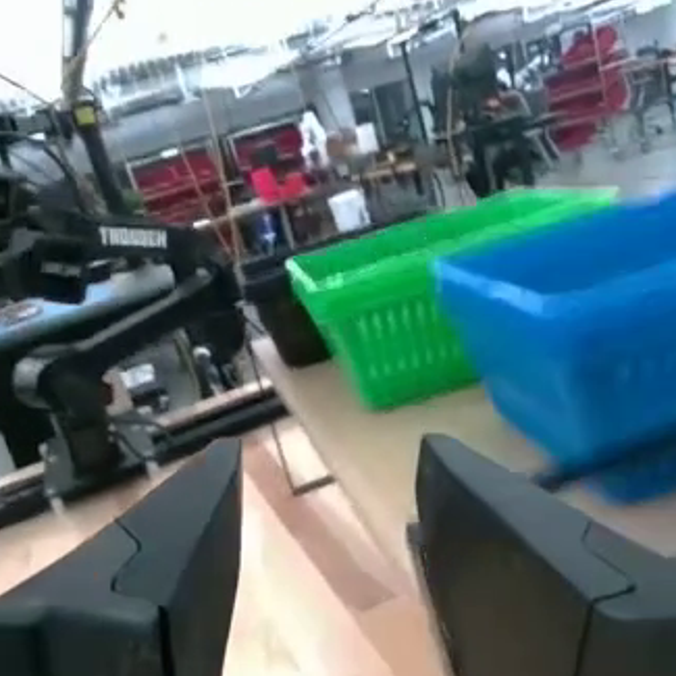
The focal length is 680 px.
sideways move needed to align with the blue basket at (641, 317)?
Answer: right by 11.2 centimeters
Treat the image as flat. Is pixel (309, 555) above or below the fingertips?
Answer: below
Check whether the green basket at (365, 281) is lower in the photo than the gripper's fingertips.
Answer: no
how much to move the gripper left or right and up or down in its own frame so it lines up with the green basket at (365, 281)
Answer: right by 3.8 centimeters and down by 2.8 centimeters
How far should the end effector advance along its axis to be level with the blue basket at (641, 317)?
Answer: approx. 11.3 centimeters
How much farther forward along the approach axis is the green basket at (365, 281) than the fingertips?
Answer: approx. 22.2 centimeters
